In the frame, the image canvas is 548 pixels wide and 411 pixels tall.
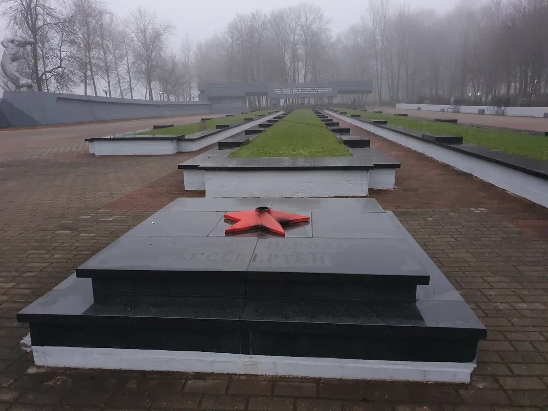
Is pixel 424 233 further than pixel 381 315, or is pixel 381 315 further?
pixel 424 233

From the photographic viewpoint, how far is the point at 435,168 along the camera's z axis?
33.6ft

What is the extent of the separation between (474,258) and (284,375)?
2940 millimetres

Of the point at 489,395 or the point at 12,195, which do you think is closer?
the point at 489,395

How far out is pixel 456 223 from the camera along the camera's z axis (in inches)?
230

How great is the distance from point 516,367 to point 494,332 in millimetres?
448

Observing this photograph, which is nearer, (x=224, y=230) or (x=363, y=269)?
(x=363, y=269)

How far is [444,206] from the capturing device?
6.77 metres

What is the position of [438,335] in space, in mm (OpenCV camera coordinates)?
(1024, 810, 2488)

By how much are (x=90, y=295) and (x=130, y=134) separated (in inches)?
569

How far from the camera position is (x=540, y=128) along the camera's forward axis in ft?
59.3

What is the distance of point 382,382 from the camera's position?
258cm

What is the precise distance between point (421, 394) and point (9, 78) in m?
36.6

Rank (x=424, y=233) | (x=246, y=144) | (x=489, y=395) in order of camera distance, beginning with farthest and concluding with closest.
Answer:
(x=246, y=144), (x=424, y=233), (x=489, y=395)

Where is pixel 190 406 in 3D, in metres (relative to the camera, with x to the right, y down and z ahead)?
(-0.50, 1.20, 2.38)

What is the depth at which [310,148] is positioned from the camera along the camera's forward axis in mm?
9852

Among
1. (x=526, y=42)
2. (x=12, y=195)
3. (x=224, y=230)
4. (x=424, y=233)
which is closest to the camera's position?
(x=224, y=230)

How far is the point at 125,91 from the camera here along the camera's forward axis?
2766 inches

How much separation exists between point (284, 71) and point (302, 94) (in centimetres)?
1994

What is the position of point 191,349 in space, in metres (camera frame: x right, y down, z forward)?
(-0.57, 0.99, 2.74)

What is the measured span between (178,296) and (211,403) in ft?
2.55

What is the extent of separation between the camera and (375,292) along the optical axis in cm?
274

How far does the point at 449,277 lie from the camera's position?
404 cm
